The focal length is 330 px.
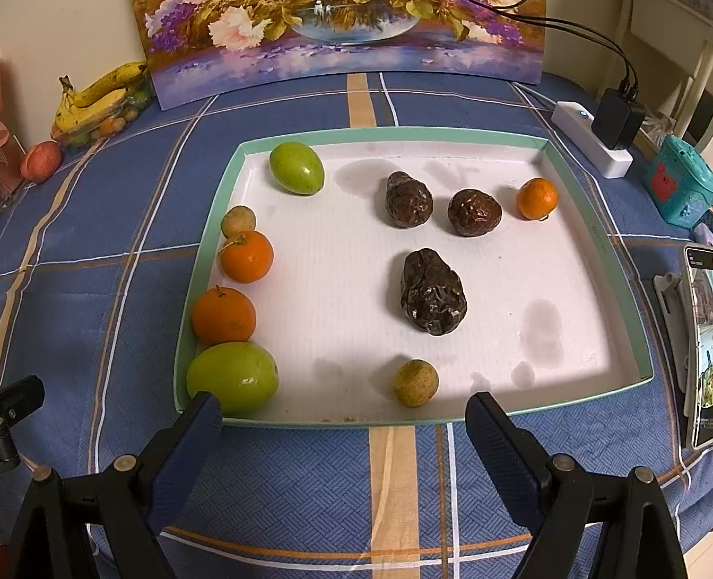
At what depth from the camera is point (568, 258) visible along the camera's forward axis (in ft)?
0.708

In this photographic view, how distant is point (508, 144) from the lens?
0.855 feet

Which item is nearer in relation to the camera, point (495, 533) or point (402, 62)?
point (495, 533)

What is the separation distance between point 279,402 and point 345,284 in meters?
0.086

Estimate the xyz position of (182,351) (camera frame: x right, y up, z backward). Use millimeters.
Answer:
(-100, -35, -167)

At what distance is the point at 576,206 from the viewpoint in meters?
0.225

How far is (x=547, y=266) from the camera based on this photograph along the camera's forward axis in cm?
21.3

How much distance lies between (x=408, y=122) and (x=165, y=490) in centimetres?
34.0

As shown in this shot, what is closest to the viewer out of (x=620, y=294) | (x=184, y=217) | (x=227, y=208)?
(x=620, y=294)

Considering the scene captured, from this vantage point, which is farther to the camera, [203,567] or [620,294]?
[620,294]

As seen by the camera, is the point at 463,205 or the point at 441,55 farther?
the point at 441,55

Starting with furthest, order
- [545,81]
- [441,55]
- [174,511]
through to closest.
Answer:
[545,81]
[441,55]
[174,511]

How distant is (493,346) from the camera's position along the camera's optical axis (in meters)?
0.187

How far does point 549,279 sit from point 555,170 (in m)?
0.120

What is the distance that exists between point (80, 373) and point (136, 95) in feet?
1.498

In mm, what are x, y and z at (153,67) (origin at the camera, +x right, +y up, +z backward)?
(-298, 342, -335)

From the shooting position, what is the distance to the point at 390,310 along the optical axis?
20.2 centimetres

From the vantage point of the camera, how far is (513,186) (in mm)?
256

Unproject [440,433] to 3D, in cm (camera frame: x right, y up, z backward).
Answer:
(4.8, -7.9, -16.5)

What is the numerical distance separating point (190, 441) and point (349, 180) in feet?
0.770

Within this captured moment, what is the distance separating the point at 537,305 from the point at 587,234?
87mm

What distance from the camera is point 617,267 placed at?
18.3 centimetres

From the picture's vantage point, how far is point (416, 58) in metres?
0.366
